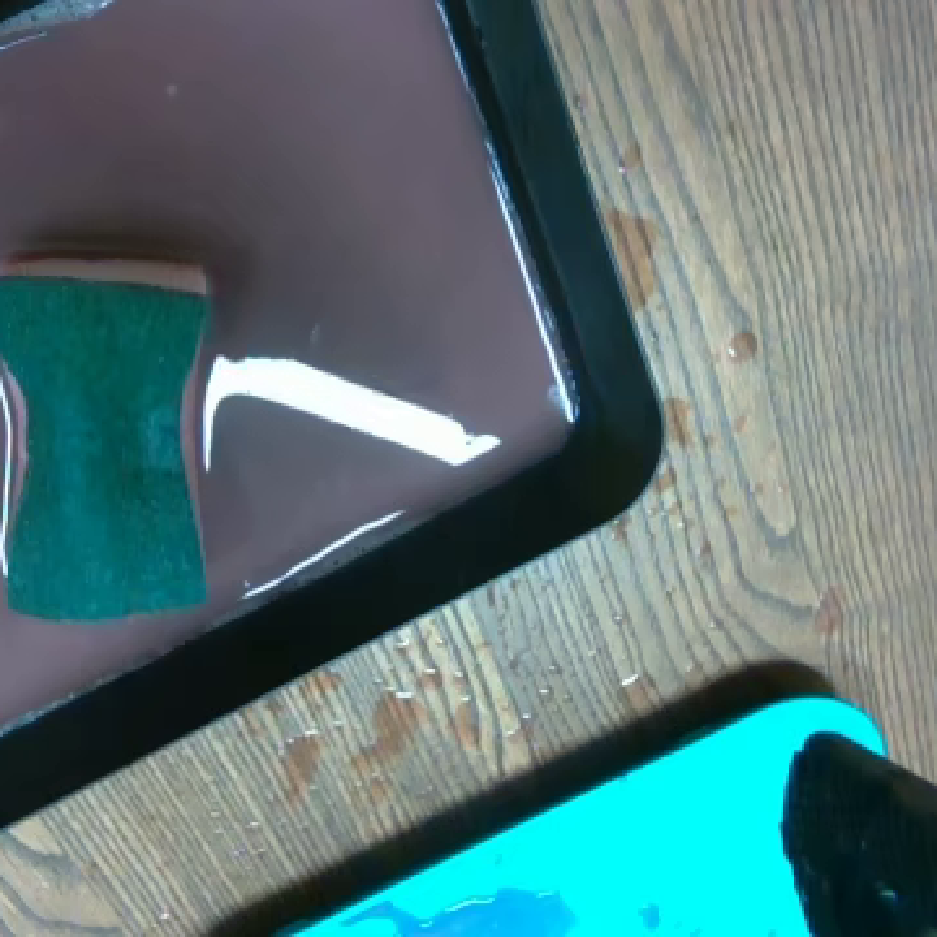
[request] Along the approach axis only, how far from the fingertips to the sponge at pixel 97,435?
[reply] 0.121 metres
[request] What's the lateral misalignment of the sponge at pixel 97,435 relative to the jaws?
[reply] 0.069 metres to the left
